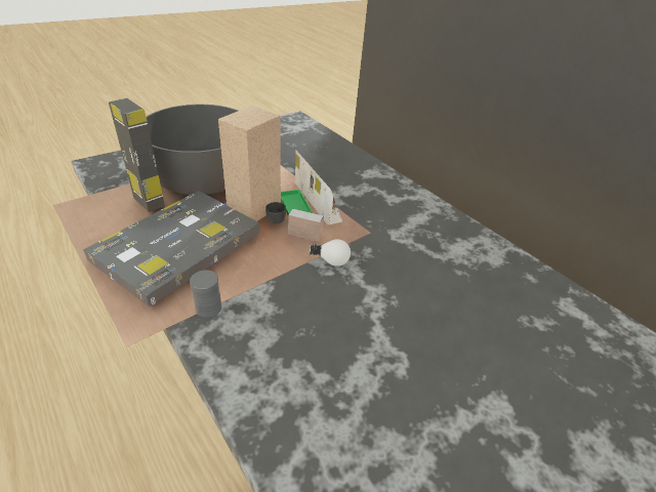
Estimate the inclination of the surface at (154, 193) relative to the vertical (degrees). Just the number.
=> 0
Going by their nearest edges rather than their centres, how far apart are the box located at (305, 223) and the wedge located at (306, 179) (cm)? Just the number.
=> 3.0
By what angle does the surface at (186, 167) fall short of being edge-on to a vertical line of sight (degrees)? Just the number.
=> 5
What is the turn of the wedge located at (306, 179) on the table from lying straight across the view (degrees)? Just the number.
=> 64
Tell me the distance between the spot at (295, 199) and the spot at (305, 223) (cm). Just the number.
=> 11.2
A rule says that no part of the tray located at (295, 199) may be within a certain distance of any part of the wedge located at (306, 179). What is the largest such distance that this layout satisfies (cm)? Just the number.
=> 0.7
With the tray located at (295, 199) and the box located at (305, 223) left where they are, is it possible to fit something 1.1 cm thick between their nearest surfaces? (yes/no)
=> Yes
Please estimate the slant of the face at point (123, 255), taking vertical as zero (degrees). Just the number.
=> 90
